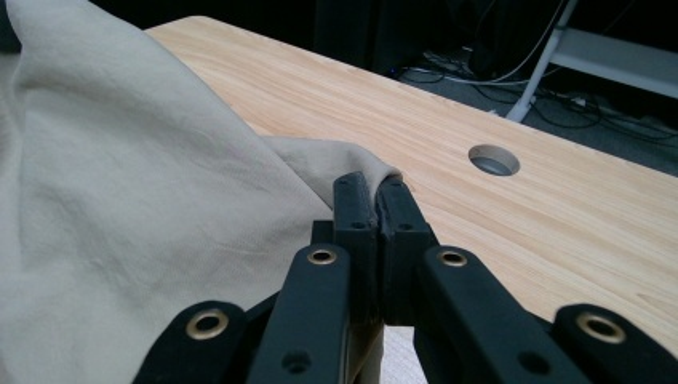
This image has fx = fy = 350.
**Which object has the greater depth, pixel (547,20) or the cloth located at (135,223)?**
Pixel (547,20).

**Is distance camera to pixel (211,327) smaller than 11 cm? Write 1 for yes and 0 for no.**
1

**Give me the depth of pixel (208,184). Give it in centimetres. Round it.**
16 cm.

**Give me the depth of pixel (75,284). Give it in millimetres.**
165 mm.

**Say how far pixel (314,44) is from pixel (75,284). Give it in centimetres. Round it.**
140 cm.

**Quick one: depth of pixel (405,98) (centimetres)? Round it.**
42 cm.

